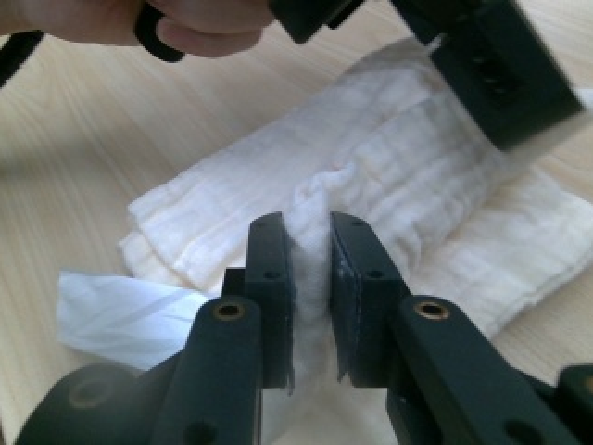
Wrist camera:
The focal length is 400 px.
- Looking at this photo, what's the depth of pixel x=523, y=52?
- about 0.112 metres
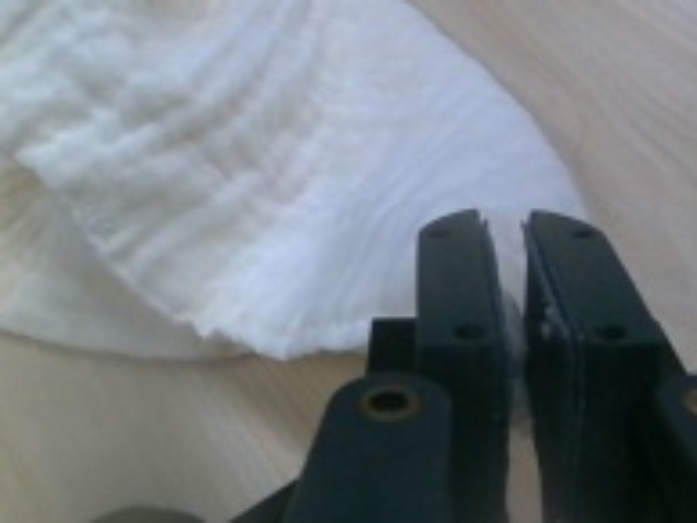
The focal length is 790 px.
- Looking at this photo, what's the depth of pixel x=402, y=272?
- about 0.149 metres
